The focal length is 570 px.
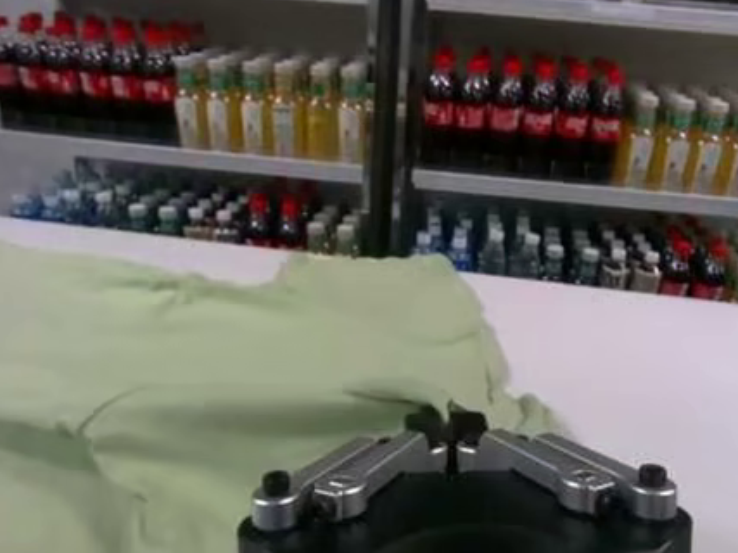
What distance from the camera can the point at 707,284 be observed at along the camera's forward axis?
1208mm

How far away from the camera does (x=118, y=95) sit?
134.1 cm

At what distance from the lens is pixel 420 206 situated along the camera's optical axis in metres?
1.475

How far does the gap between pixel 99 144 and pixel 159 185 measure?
0.794 feet

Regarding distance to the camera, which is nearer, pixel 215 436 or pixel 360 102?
pixel 215 436

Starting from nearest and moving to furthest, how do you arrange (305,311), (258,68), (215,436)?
(215,436) < (305,311) < (258,68)

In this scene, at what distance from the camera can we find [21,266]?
53.0 centimetres

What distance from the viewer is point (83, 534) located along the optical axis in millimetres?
268

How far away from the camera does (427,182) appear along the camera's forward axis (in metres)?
1.235

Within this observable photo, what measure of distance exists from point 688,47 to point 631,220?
0.435 metres

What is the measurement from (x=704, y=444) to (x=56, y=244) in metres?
0.583

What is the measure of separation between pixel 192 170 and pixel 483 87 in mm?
827

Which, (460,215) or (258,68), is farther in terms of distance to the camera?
(460,215)

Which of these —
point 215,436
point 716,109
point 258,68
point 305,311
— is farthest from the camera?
point 258,68

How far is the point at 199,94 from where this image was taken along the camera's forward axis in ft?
4.309

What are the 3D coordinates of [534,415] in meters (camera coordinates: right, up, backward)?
(0.098, -0.082, -0.327)

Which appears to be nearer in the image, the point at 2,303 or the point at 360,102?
the point at 2,303

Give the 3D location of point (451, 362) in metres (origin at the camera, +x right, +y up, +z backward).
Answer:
(0.058, -0.059, -0.392)

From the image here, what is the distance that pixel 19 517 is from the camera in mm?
278

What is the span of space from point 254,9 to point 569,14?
0.797 meters

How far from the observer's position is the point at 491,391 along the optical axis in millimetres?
365

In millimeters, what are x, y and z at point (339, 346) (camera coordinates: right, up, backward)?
(-20, -50, -413)

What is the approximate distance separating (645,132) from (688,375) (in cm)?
90.7
